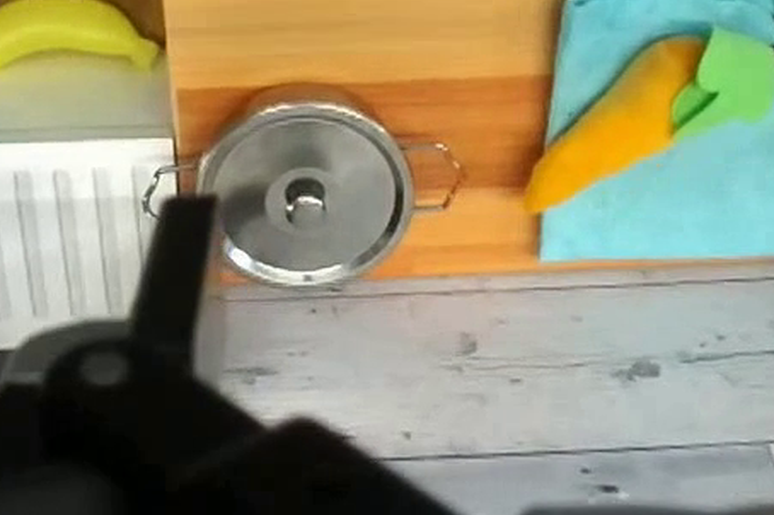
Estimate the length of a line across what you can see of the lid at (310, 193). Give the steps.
True size ≈ 8.6 cm
Opposite edges: (277, 106), (344, 280)
Size in pixels = √((344 − 277)² + (280 − 106)²) = 186 px
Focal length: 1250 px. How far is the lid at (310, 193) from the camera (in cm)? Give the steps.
Distance = focal length × true size / size in pixels = 1250 × 8.6 / 186 = 57.8 cm
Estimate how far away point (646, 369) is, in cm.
55.3
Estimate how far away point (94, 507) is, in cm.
10.2
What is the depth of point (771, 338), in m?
0.56
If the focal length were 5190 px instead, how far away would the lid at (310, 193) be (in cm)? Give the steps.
Distance = focal length × true size / size in pixels = 5190 × 8.6 / 186 = 240.0 cm
